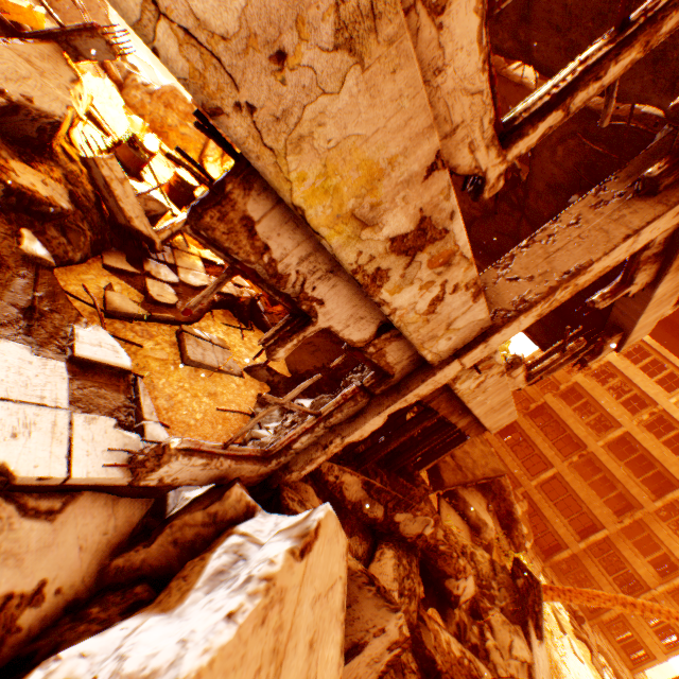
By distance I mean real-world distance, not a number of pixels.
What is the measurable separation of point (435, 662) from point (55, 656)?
15.4ft

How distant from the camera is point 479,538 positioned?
33.1 feet

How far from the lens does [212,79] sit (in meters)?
1.01

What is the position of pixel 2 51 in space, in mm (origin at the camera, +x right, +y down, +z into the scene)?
(-4256, -3639, 4289)

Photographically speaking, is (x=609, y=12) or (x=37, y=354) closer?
(x=37, y=354)

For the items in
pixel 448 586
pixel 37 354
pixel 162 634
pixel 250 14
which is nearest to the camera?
pixel 250 14

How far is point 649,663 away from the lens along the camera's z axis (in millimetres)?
28344

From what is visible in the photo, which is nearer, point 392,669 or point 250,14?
point 250,14

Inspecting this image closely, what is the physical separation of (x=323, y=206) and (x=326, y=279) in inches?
20.9

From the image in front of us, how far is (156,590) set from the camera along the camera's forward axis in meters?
2.55

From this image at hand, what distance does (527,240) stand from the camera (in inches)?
131

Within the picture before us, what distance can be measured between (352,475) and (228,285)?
4.22 meters

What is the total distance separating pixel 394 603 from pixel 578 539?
3143 cm

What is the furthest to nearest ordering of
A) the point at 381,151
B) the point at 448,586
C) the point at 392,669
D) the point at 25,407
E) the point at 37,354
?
1. the point at 448,586
2. the point at 392,669
3. the point at 37,354
4. the point at 25,407
5. the point at 381,151

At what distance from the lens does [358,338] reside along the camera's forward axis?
101 inches

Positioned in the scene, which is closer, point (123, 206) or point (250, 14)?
point (250, 14)

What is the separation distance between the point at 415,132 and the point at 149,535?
3441 mm

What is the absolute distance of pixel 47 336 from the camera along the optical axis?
2.94 metres

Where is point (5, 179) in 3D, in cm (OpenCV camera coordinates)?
(-369, -177, 376)

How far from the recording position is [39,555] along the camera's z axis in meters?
2.21

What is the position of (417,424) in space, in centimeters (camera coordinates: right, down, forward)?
(118, 129, 512)

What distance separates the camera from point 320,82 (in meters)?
1.13

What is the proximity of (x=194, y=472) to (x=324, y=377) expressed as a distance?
418 cm
